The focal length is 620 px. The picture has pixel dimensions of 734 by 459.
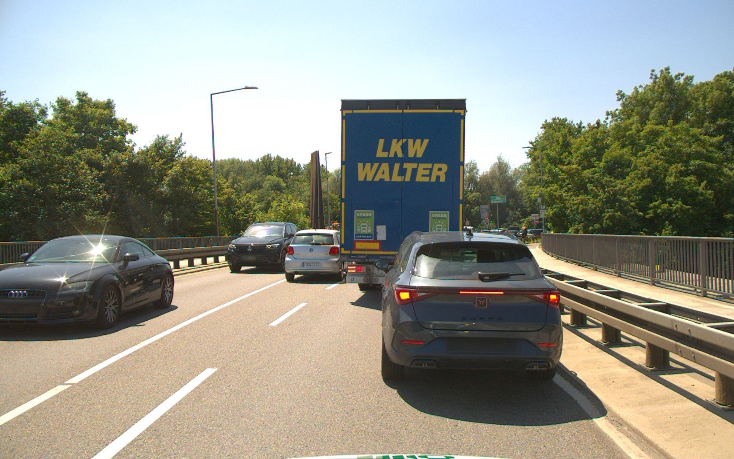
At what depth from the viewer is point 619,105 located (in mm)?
66613

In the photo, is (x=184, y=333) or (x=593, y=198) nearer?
(x=184, y=333)

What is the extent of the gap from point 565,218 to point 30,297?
45747 millimetres

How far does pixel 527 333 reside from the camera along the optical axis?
17.3ft

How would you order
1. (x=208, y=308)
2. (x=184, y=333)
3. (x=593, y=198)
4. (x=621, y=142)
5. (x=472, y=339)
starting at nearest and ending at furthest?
(x=472, y=339) → (x=184, y=333) → (x=208, y=308) → (x=593, y=198) → (x=621, y=142)

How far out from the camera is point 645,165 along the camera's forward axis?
1815 inches

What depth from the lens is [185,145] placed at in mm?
36877

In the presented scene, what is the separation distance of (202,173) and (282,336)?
2902 centimetres

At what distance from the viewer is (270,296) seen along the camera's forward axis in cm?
1385

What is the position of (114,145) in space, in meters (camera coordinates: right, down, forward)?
(-14.79, -4.36, 35.36)

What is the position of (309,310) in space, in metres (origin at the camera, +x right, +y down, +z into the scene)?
(-1.18, 1.49, 11.42)

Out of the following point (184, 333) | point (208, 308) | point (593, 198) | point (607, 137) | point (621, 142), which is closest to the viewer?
point (184, 333)

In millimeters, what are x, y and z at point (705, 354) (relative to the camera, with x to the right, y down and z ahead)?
(2514, 928, 4666)

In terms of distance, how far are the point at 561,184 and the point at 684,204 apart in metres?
12.4

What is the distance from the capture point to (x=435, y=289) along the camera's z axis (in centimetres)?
540

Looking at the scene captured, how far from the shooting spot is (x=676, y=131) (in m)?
51.8

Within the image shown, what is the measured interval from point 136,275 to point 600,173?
45615mm

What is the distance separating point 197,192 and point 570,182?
30141 millimetres

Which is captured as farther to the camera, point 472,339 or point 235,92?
point 235,92

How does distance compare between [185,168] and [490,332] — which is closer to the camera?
[490,332]

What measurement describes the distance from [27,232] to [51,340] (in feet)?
99.4

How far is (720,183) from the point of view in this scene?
50.1 metres

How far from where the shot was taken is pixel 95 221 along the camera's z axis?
2863 cm
